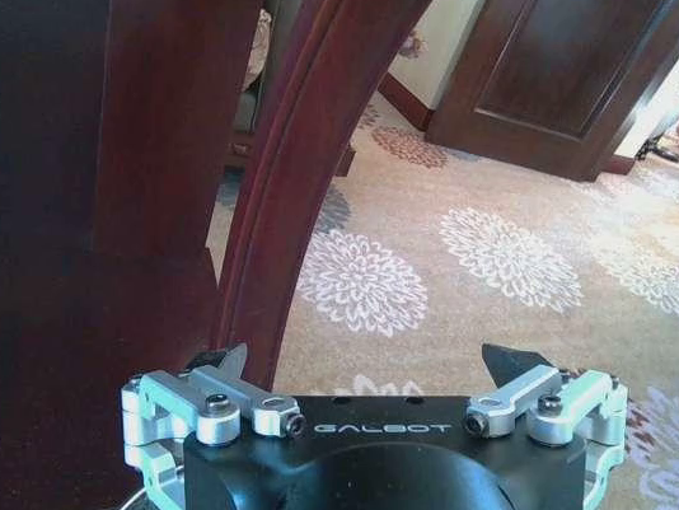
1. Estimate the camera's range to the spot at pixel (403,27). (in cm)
32.5 centimeters
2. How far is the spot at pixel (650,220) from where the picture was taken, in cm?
209.0 centimeters
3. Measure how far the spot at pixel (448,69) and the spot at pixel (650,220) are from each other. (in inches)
43.1 inches
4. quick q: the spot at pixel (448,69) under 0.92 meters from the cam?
no
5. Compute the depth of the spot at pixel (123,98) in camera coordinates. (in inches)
25.8 inches
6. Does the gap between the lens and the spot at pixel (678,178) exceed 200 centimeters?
yes
